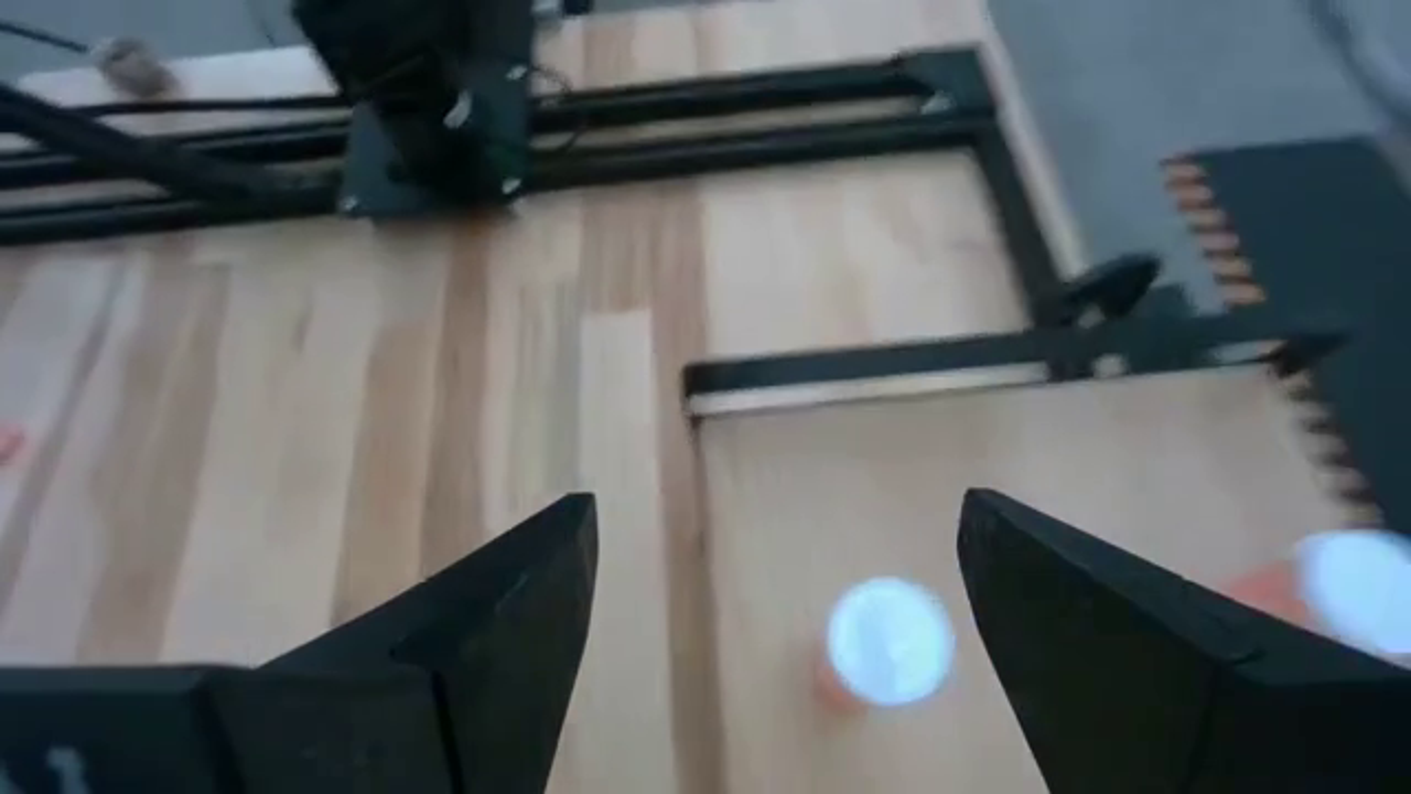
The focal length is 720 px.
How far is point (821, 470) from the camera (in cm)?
23.2
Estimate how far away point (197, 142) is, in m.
0.507
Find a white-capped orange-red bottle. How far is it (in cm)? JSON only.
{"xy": [887, 647], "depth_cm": 15.1}
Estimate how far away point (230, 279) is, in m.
0.471
